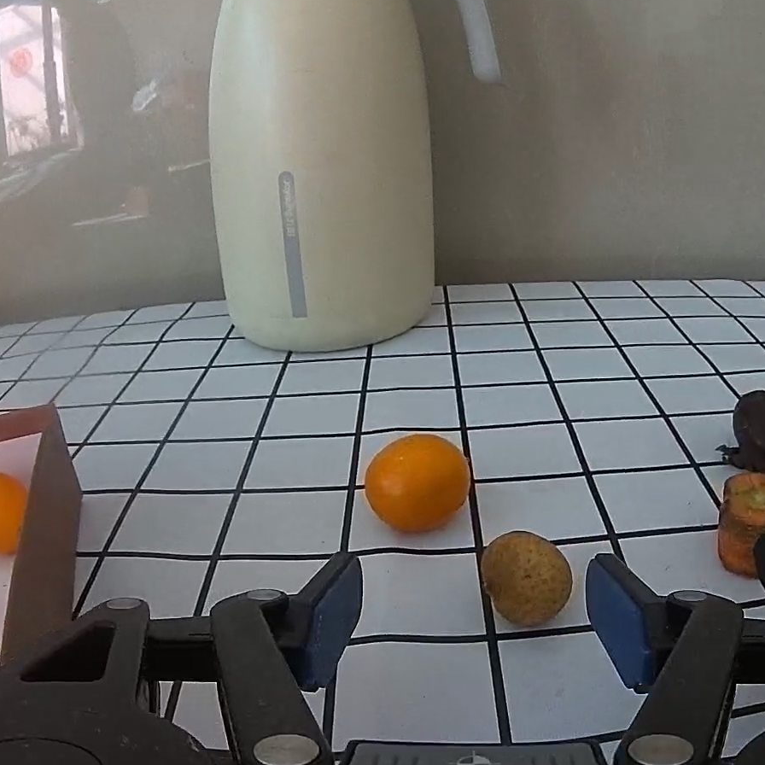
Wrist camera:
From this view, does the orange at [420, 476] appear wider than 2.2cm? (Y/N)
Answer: Y
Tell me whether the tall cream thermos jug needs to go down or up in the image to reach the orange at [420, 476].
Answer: Down
